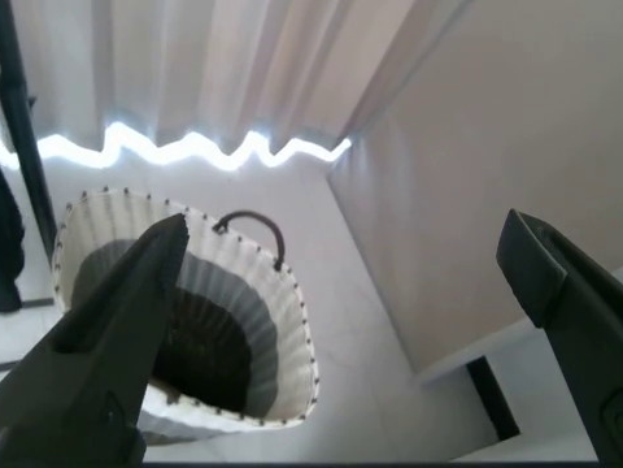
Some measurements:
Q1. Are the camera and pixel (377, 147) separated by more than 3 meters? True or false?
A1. false

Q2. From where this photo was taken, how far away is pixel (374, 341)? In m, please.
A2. The camera is 1.30 meters from pixel (374, 341).

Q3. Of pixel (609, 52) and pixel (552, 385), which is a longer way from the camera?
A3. Pixel (552, 385), by depth.

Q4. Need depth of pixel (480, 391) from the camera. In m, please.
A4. Roughly 1.34 meters from the viewpoint.

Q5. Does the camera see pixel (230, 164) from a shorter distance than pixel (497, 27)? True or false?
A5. false

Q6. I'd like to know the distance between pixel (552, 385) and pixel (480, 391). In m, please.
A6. That's roughly 0.27 meters.

